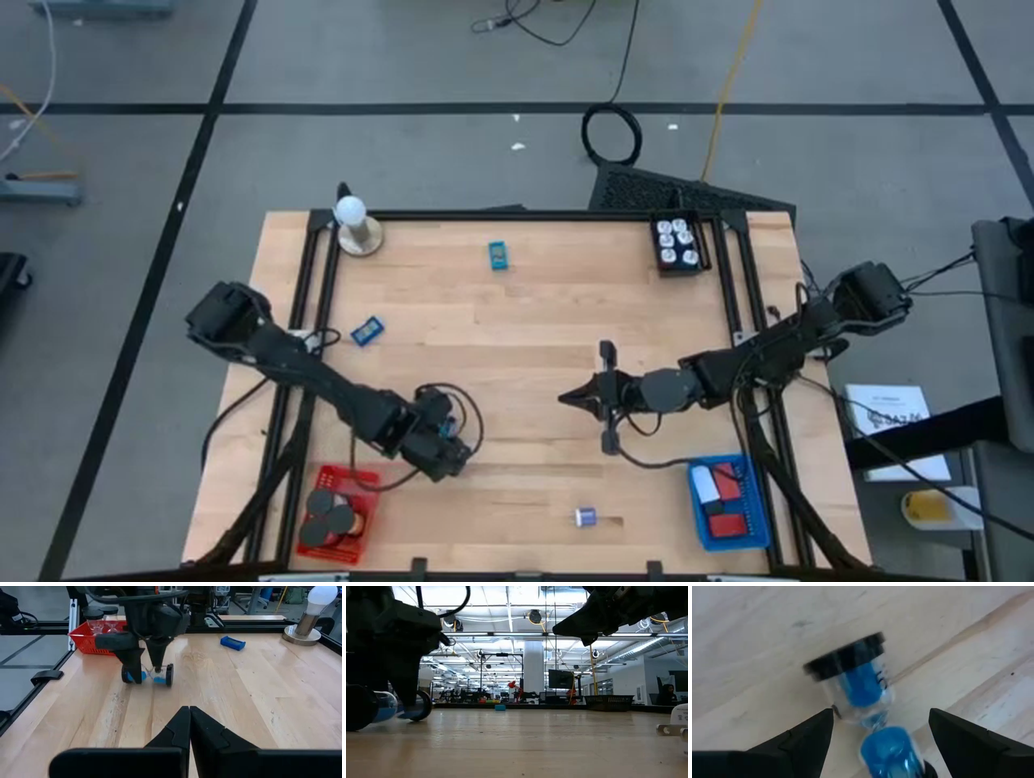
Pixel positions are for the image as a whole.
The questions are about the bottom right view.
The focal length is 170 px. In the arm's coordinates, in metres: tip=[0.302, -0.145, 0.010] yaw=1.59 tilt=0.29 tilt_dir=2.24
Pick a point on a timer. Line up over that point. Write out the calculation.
Timer: pixel (863, 703)
Spot straight below the gripper: (876, 710)
Error right in the image ≈ -0.011 m
Error up in the image ≈ 0.007 m
Image right, in the arm's axes = (cos(yaw), sin(yaw)) = (cos(1.59), sin(1.59)) = (-0.019, 1.000)
Image up, in the arm's axes = (-sin(yaw), cos(yaw)) = (-1.000, -0.019)
Move = error right × image right + error up × image up = -0.011 × (-0.019, 1.000) + 0.007 × (-1.000, -0.019) = (-0.007, -0.011) m
New position = tip + move = (0.302, -0.145) + (-0.007, -0.011) = (0.295, -0.156) m
Length of the move = √((-0.007)² + (-0.011)²) = 0.013 m
Lined up already (within 0.02 m)? 0.013 < 0.02, so yes
